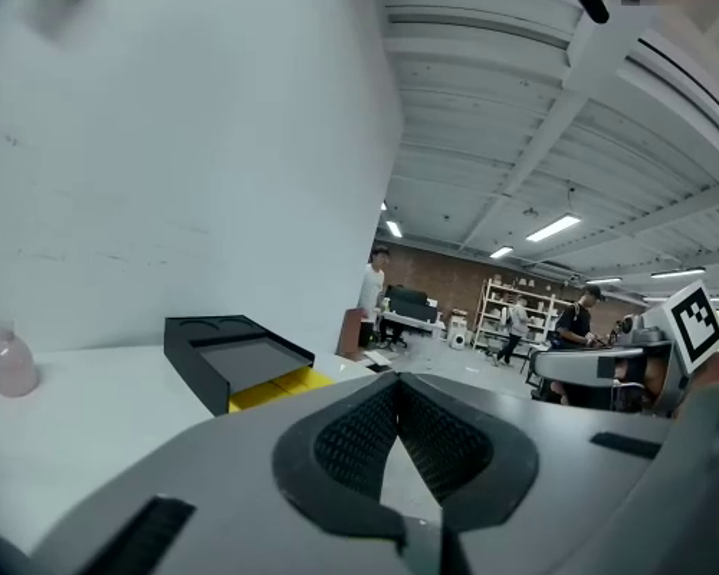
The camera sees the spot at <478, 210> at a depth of 3.23m.
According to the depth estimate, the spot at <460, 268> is 4.45m from the camera.
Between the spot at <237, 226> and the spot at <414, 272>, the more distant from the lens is the spot at <414, 272>.
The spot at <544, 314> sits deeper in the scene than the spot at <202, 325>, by 3.53m.
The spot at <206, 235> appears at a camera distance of 0.49m.
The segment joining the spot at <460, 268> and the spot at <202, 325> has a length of 4.82m.
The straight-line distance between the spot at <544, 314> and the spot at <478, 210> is 3.10m.
